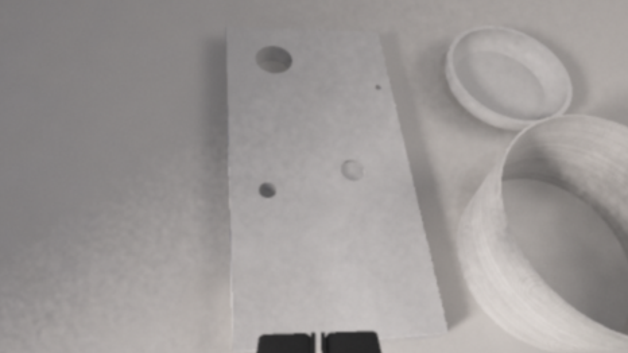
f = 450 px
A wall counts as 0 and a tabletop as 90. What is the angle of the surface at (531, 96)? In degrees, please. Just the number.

90

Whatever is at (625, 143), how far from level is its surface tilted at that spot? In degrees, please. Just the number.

85

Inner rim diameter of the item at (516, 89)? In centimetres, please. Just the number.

8.7

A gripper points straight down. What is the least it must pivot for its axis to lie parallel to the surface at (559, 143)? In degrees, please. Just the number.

6

